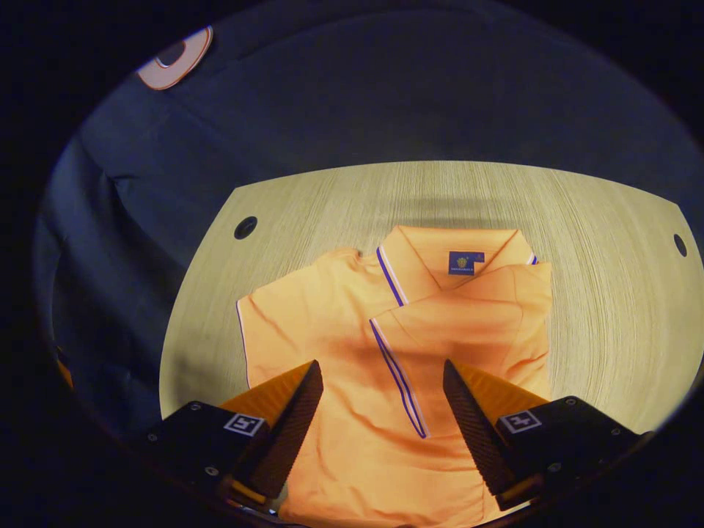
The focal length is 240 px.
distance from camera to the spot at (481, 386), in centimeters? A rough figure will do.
10cm, roughly.

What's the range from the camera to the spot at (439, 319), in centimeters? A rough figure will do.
Around 21cm.

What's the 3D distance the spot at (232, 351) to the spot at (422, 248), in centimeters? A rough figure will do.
30cm or so.

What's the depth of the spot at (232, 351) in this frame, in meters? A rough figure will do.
Somewhere near 0.28m.

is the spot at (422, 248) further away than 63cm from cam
no

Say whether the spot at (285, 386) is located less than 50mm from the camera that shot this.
no

